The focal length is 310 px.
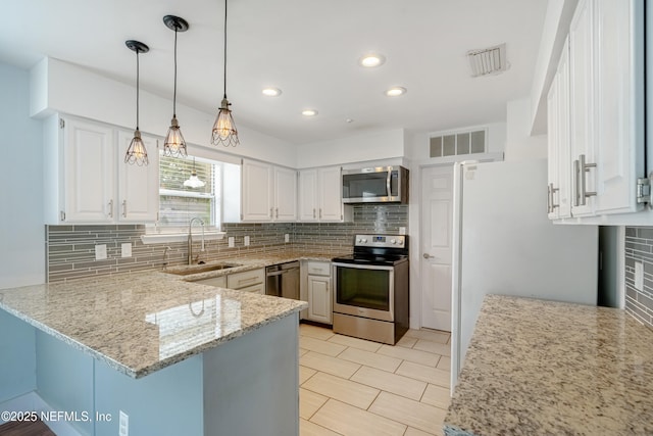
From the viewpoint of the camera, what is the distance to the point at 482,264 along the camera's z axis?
1.96 m

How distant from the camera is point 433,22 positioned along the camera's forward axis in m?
1.65

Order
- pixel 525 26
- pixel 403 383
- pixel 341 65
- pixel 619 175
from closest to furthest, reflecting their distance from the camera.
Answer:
1. pixel 619 175
2. pixel 525 26
3. pixel 341 65
4. pixel 403 383

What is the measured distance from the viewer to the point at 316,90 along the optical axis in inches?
99.1

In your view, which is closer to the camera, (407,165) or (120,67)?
(120,67)

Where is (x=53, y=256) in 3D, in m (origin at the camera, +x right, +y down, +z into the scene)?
(-2.00, 0.28, 2.24)

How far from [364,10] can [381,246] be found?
9.31 ft

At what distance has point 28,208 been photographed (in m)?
2.15

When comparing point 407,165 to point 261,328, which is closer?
point 261,328

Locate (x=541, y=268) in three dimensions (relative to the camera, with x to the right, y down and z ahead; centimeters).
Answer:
(127, 30, 180)

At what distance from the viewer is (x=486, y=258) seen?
194cm

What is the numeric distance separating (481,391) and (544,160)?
155cm

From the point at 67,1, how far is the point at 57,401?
2.38m

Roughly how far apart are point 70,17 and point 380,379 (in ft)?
10.5

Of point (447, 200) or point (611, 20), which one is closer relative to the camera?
point (611, 20)

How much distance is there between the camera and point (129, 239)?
2670mm

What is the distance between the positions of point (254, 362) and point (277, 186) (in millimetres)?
2807

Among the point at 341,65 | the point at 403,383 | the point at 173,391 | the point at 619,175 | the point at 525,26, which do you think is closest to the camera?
the point at 619,175

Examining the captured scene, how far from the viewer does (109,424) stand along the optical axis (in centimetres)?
157

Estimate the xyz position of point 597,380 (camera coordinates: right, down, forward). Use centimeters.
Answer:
(80, 48, 90)

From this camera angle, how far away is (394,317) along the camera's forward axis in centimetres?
333

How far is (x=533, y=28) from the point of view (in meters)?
1.67

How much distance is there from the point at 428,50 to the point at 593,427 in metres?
1.95
